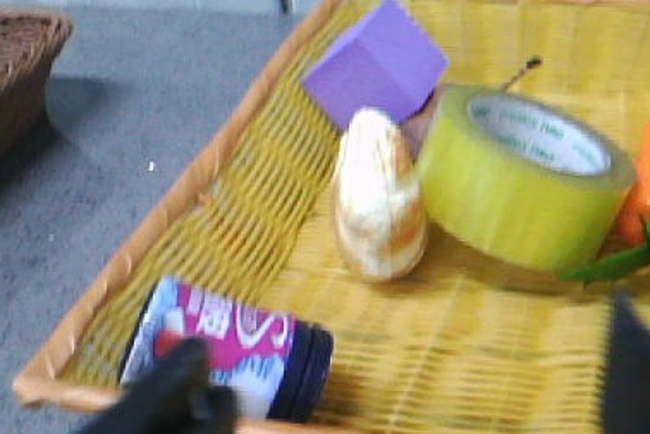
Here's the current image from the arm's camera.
> If a scanner swept across the photo starting from its right edge, which would it reach first, the purple block near [384, 66] or the tape near [521, 179]?
The tape.
> From the camera's view, would pushing the tape near [521, 179] on its right side make it slide toward the purple block near [384, 66]?
Yes.
